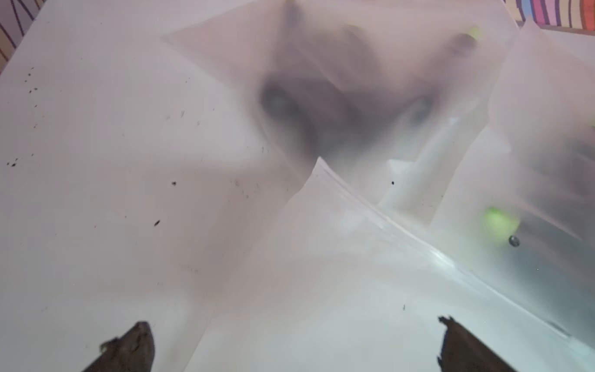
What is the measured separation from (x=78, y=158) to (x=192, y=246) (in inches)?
4.79

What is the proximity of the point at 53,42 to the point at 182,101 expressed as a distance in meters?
0.150

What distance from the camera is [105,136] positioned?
24.7 cm

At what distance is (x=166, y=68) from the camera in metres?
0.283

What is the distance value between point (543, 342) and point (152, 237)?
0.978ft

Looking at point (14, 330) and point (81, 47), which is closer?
point (14, 330)

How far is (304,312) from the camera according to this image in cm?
21.0

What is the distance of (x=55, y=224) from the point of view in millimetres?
216

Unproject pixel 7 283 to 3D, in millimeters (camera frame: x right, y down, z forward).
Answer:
(-198, 61, 198)

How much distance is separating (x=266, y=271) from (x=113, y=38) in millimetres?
273

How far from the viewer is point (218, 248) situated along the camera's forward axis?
0.221 meters

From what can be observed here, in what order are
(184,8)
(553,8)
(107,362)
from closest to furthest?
(107,362) < (184,8) < (553,8)

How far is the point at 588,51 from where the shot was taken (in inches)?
14.78

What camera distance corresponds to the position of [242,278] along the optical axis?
21.4 centimetres

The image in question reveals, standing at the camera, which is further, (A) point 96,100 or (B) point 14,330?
(A) point 96,100

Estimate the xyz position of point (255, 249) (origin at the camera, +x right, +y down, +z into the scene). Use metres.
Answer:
(-0.032, 0.045, 0.223)

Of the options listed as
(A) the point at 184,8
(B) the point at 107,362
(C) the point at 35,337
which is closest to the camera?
(B) the point at 107,362

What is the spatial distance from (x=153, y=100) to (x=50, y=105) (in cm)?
8.7

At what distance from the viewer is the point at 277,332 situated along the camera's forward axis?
0.667 ft

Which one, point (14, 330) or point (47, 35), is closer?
point (14, 330)

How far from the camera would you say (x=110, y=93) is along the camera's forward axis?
265mm

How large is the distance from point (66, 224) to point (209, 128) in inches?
5.04

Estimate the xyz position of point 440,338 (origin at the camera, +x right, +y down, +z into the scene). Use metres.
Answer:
(0.102, 0.101, 0.213)
